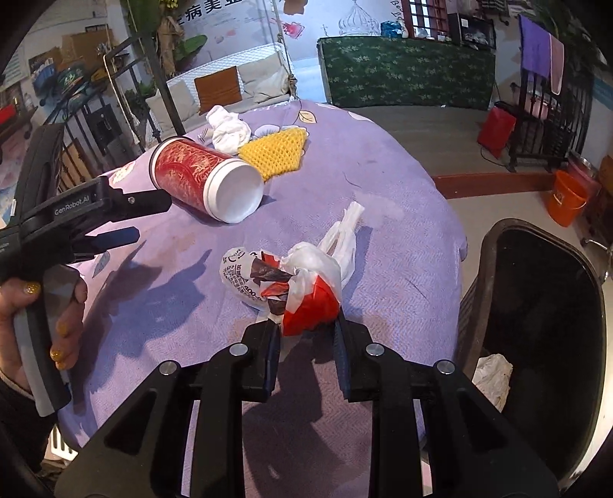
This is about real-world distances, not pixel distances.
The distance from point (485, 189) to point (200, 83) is 2.17 m.
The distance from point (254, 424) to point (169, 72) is 2.60 m.
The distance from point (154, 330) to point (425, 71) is 2.60 m.
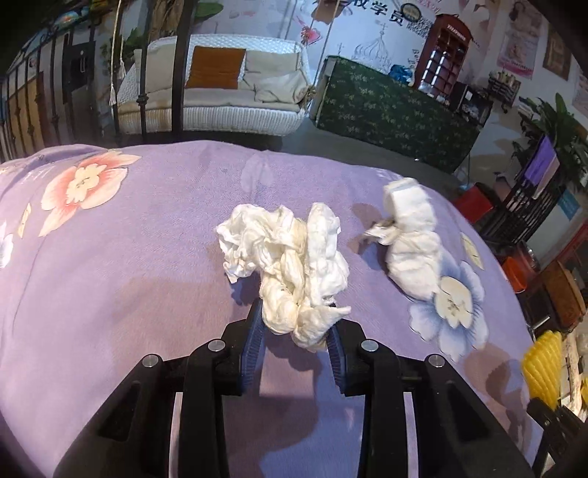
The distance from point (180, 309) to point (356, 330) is 0.12 m.
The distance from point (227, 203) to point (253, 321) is 0.15 m.
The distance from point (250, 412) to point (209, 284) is 0.10 m.
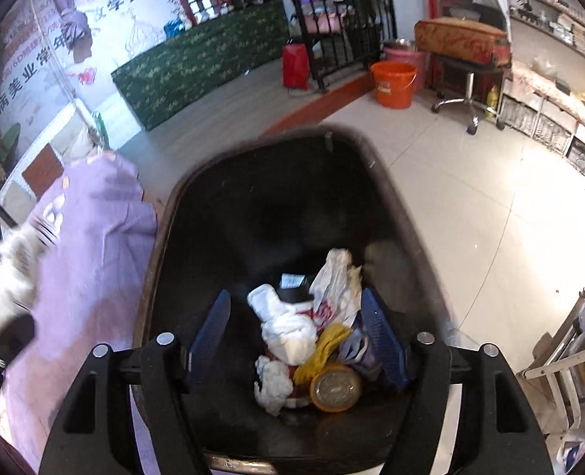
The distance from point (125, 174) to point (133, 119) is 2.50 m.
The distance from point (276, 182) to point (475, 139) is 1.31 m.
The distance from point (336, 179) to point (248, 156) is 0.11 m.
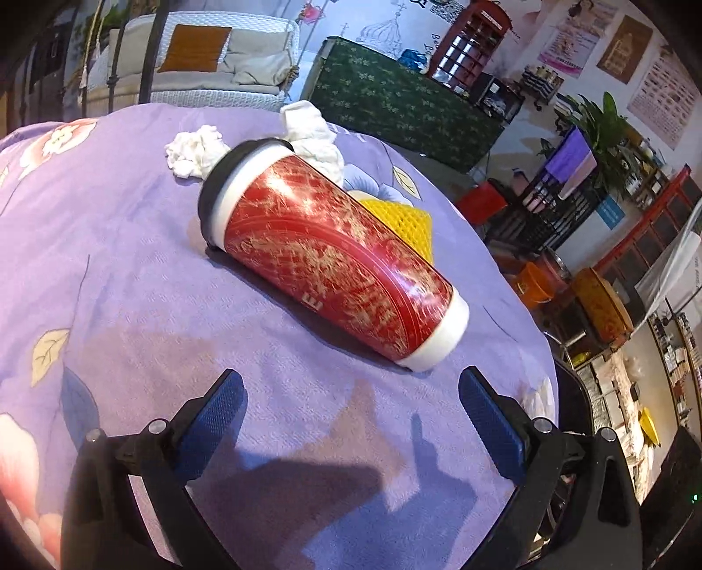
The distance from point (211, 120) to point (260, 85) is 1.03 m.
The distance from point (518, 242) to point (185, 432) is 2.06 m.
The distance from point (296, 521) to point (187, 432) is 0.08 m.
